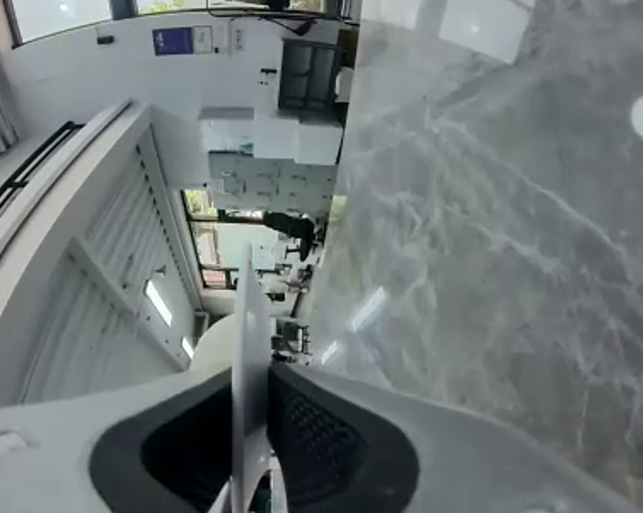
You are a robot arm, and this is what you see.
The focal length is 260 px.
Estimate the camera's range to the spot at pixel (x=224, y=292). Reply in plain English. From the viewpoint of this photo, the spot at pixel (x=224, y=292) is 547.7 cm away.
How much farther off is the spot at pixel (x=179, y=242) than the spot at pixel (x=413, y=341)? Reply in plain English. The offset in depth of the spot at pixel (x=179, y=242) relative to the spot at pixel (x=413, y=341) is 403.6 cm.
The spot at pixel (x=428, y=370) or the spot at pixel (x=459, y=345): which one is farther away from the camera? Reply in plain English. Between the spot at pixel (x=428, y=370) and the spot at pixel (x=459, y=345), the greater distance from the camera belongs to the spot at pixel (x=428, y=370).
